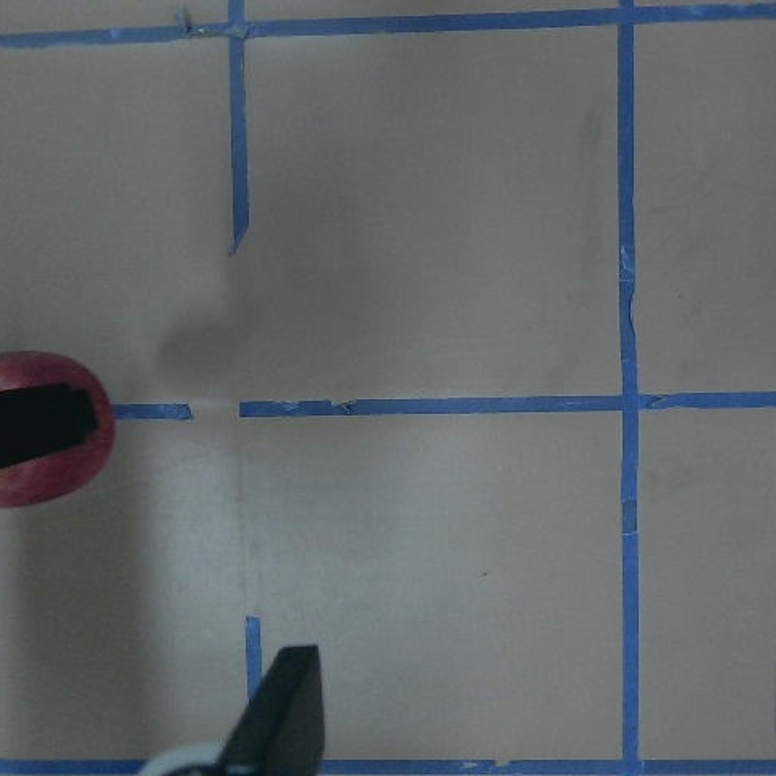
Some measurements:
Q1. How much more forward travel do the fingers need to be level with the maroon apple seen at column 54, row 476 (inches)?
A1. It's 9.4 in.

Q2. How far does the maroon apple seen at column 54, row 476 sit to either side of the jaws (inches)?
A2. 9.7 in left, roughly.

